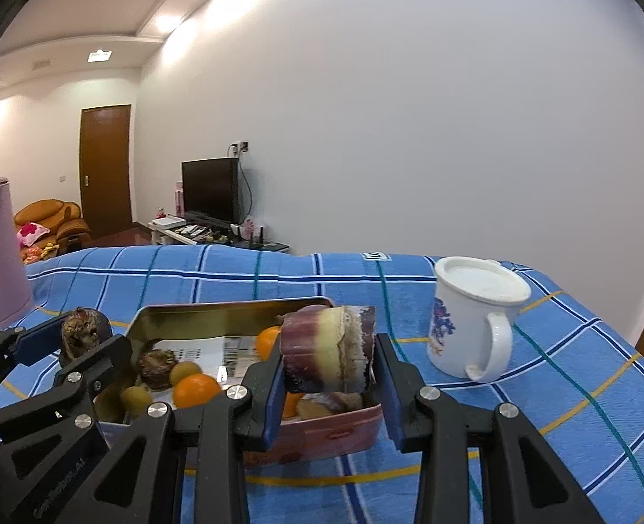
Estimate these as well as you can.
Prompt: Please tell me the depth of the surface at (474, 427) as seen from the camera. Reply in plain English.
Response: It's about 2.4 inches away.

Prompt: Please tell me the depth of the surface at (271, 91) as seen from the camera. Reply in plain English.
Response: It's about 56.9 inches away.

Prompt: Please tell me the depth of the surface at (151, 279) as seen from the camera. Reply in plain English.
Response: It's about 12.2 inches away.

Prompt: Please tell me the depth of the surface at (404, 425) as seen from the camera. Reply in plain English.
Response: It's about 2.5 inches away.

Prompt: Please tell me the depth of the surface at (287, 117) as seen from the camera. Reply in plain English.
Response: It's about 56.2 inches away.

